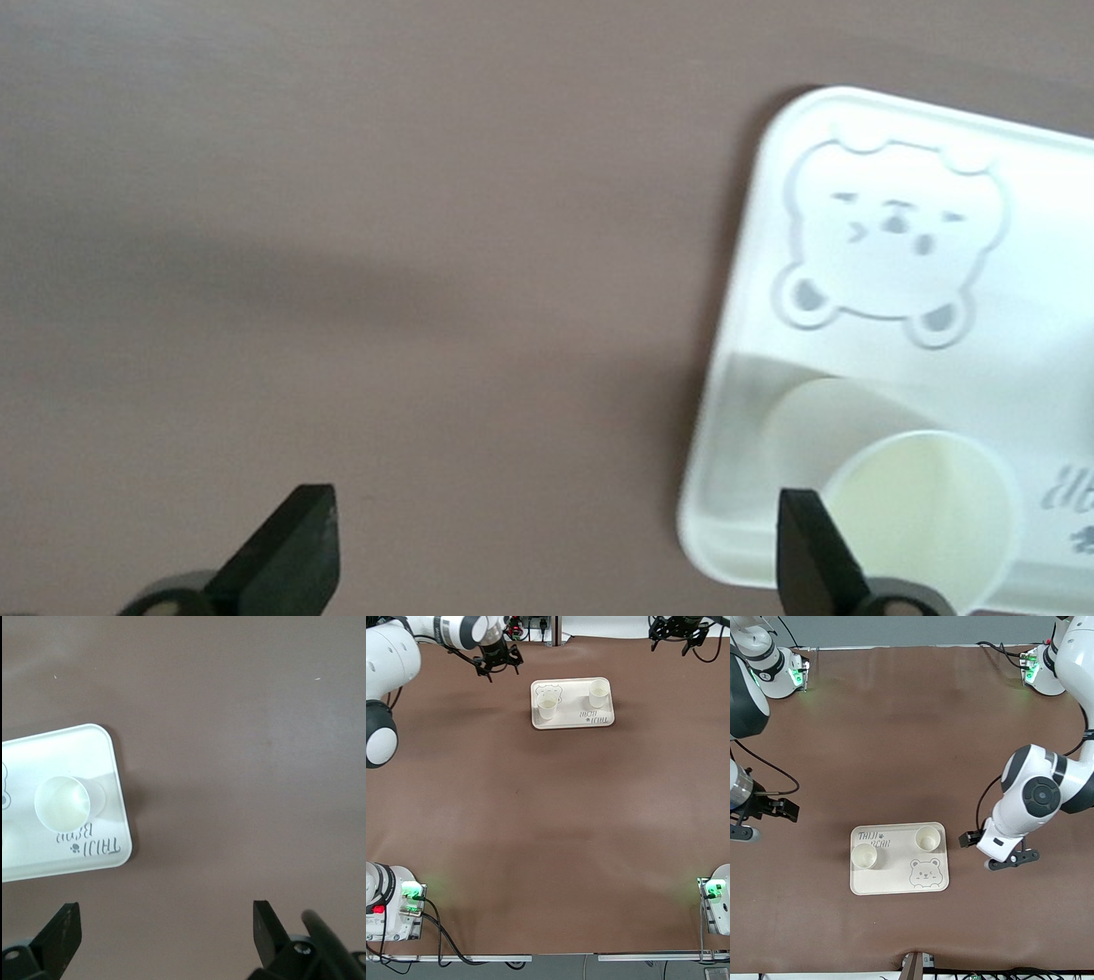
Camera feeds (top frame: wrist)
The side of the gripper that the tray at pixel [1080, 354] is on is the right.
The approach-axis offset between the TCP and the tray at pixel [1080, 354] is 0.18m.
